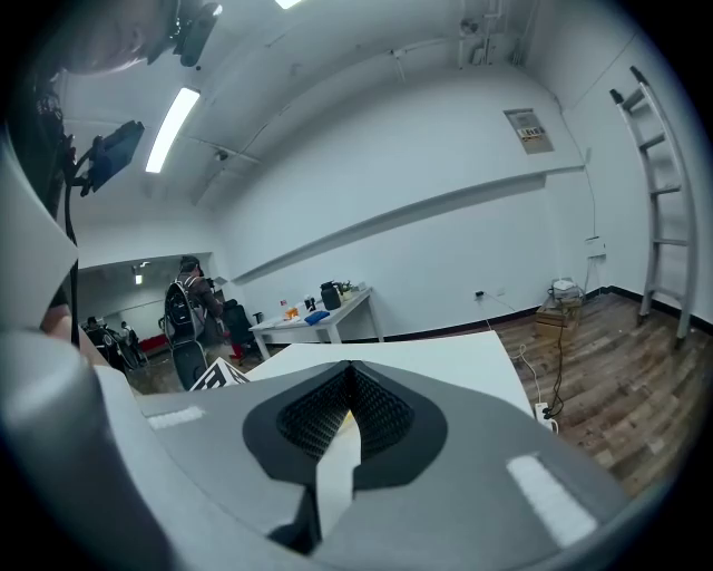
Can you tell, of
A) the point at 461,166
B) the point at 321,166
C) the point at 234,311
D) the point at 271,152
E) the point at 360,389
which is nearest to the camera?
the point at 360,389

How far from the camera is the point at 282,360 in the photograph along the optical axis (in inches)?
23.33

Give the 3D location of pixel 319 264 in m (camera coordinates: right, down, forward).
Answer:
(-0.492, -0.240, 2.150)

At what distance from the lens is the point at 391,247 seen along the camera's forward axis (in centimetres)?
176.9

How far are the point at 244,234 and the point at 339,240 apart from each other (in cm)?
194.1

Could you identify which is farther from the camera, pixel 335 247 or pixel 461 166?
pixel 335 247

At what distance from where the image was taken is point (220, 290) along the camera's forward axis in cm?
326.8

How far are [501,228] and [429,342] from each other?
1.665 m

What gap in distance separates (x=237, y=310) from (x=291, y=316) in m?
2.229

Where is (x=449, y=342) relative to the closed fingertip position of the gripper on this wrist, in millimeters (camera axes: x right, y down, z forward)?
(247, 102, 285)

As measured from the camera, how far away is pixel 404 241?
1.705 metres

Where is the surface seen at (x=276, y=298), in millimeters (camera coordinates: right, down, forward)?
(-1296, 243, 2565)

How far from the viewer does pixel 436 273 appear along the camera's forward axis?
164.7cm

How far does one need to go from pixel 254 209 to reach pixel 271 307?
168.8 centimetres

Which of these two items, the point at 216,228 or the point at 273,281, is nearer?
the point at 273,281

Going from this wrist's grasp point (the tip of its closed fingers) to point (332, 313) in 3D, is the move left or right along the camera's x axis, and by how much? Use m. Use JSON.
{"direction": "left", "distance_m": 0.169}

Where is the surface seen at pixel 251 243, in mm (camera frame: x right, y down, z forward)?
(-1820, -682, 2583)

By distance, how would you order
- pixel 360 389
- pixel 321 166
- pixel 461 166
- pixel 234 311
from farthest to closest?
1. pixel 234 311
2. pixel 321 166
3. pixel 461 166
4. pixel 360 389

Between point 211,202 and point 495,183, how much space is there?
16.542ft

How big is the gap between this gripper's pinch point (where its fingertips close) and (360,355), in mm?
415

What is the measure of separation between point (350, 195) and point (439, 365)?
6.215 feet

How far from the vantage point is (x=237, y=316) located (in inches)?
110.33

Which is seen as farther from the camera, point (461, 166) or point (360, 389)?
point (461, 166)

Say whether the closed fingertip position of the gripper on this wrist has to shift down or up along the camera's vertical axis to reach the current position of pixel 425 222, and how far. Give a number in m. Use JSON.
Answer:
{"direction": "up", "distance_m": 0.672}

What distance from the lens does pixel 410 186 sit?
1.526 metres

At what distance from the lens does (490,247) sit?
1389mm

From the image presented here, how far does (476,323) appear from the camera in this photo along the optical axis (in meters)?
1.558
